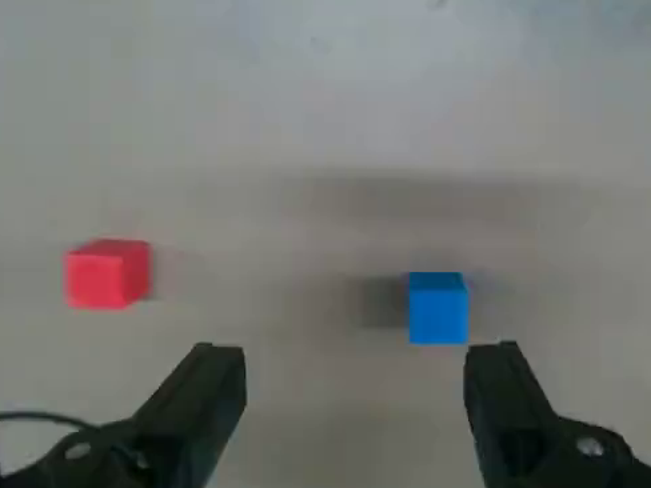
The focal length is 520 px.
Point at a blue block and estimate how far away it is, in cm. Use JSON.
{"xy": [436, 294], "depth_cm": 30.6}
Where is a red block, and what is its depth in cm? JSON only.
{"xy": [108, 272], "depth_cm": 30.9}
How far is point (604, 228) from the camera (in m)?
0.34
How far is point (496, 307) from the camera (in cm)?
34.8
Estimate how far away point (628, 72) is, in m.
0.32
